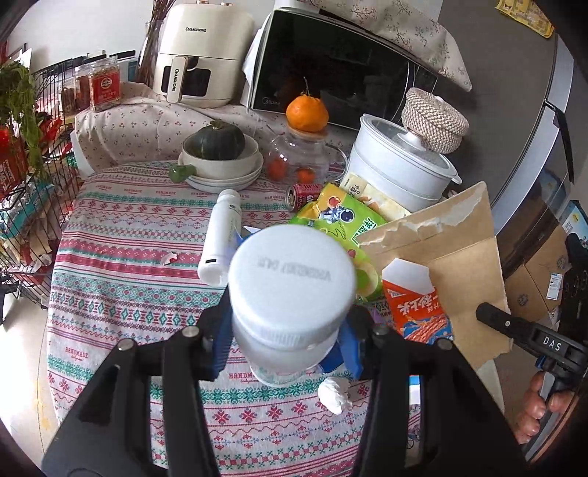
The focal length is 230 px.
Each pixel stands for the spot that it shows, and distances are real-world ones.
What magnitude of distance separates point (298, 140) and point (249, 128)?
0.131 metres

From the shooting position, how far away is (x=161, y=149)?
0.460 metres

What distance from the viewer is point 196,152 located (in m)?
0.369

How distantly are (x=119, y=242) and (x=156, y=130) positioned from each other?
11.79 inches

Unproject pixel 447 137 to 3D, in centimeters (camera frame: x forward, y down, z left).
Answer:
(34.3, -19.2, -33.1)

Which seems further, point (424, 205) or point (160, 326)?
point (424, 205)

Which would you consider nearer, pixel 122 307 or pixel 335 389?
pixel 335 389

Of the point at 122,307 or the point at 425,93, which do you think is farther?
the point at 425,93

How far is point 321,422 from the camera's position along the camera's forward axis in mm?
181

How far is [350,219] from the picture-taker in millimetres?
345

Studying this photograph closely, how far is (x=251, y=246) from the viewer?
0.276 ft

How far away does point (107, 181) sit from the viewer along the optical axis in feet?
1.134

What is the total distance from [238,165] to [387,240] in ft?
0.901

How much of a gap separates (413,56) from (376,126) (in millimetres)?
240

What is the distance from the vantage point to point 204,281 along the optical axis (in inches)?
10.52

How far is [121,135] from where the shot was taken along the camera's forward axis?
41.0 centimetres

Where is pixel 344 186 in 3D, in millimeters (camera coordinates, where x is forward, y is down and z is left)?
(390, -81, -107)
